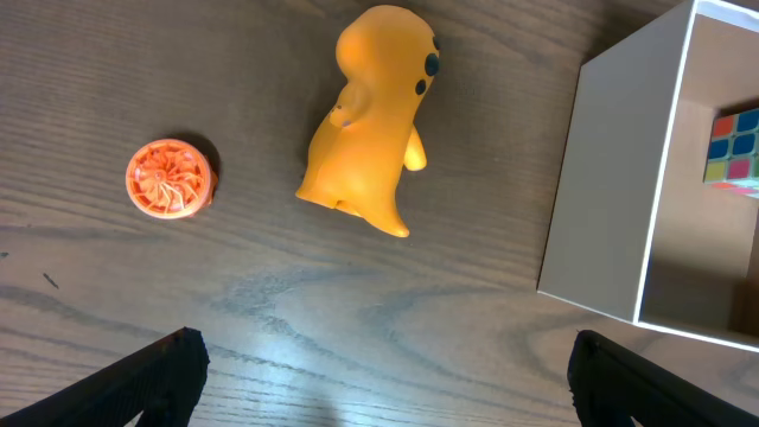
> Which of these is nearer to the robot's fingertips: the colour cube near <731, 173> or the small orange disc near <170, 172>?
small orange disc
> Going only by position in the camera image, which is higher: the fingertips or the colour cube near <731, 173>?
the colour cube near <731, 173>
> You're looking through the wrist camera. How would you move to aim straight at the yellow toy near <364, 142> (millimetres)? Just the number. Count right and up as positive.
-10, +11
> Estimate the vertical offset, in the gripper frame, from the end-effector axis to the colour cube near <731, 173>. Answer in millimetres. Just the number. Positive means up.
-30
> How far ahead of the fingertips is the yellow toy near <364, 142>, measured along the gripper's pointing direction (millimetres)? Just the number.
146
